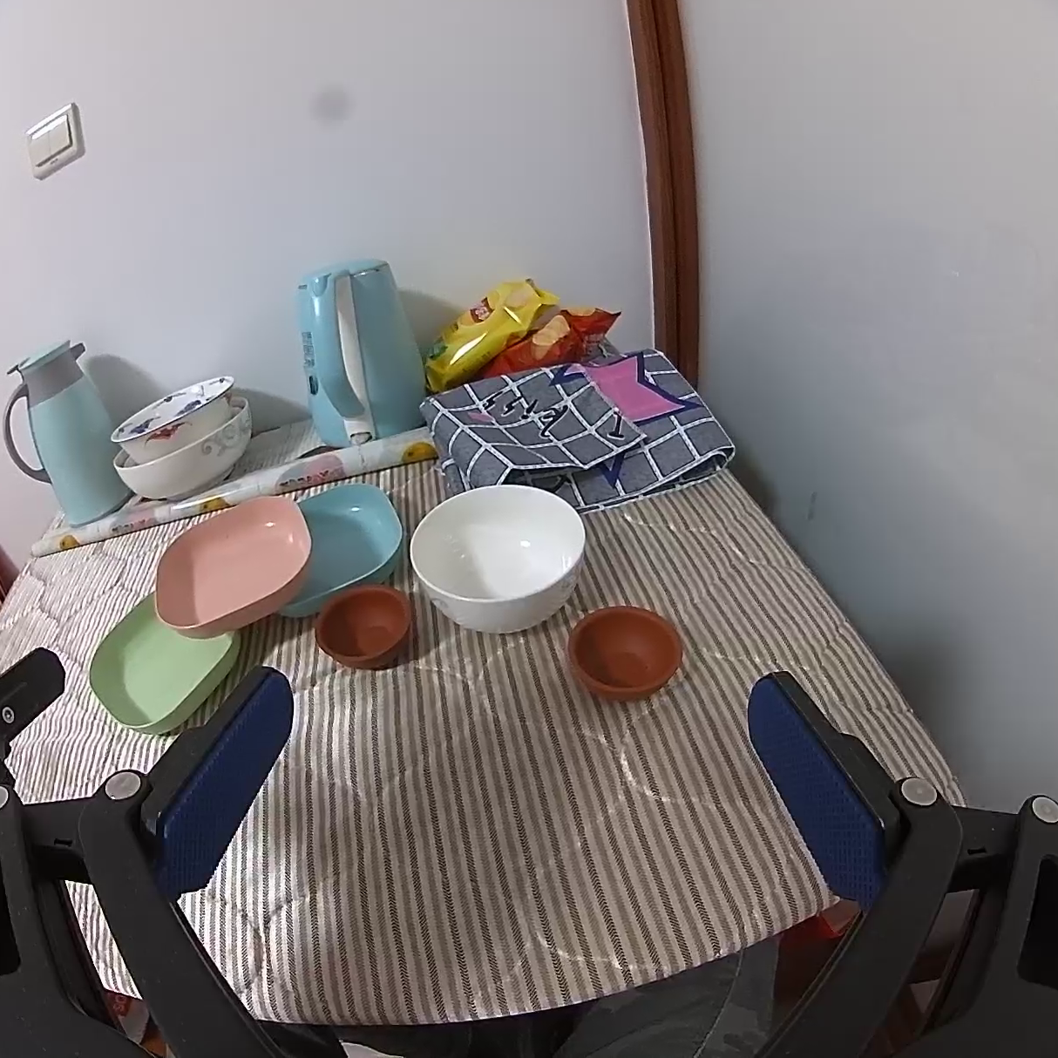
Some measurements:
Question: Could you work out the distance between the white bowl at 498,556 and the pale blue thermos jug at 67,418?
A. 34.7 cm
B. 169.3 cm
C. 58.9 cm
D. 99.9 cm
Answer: C. 58.9 cm

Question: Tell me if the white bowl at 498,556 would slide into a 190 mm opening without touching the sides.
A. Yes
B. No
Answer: A. Yes

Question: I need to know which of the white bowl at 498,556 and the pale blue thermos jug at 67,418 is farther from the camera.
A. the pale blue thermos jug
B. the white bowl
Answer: A. the pale blue thermos jug

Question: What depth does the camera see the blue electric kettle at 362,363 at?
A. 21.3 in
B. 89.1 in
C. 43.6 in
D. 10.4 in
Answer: A. 21.3 in

